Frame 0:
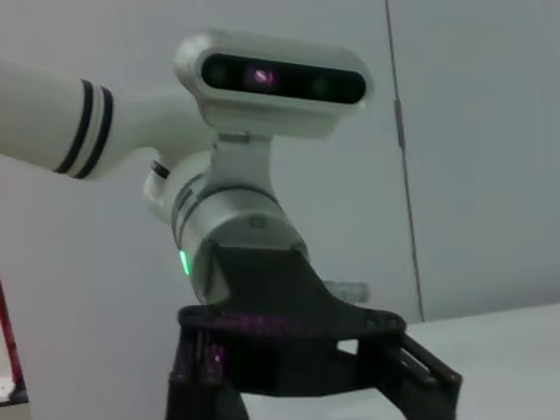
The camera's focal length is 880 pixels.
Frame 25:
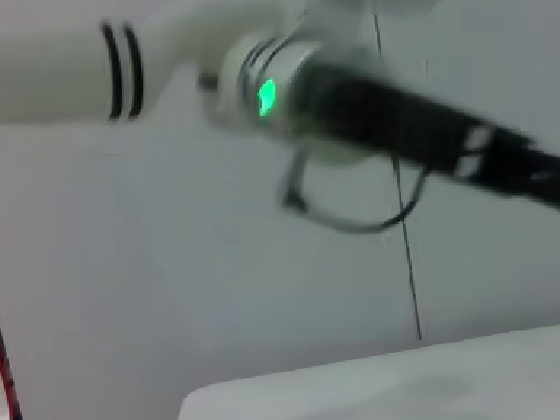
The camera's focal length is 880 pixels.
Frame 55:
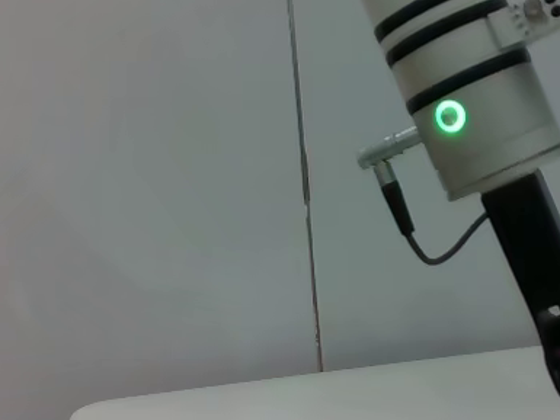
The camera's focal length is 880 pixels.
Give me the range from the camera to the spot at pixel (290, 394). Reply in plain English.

I'd say 76.7 centimeters.

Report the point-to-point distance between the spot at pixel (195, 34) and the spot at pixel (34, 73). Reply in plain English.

Best guess: 13.7 centimeters.

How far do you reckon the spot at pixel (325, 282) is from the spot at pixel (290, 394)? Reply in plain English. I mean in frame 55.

10.8 centimeters or so.

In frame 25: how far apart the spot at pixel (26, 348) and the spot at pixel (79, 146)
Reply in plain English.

Straight line: 19.5 centimeters.

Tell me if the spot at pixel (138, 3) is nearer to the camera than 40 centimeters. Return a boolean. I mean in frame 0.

False

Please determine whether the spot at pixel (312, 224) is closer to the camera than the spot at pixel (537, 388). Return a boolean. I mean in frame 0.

False

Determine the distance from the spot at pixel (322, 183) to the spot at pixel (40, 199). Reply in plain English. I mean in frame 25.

Close to 24.9 centimeters.

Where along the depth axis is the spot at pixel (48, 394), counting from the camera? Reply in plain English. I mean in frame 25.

About 83.2 centimeters from the camera.

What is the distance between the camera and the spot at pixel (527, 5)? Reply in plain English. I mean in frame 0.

Depth: 75.3 centimeters.

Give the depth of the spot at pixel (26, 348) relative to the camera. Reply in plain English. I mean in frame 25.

Estimated at 82.5 centimeters.

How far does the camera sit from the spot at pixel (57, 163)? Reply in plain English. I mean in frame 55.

Approximately 77.2 centimeters.

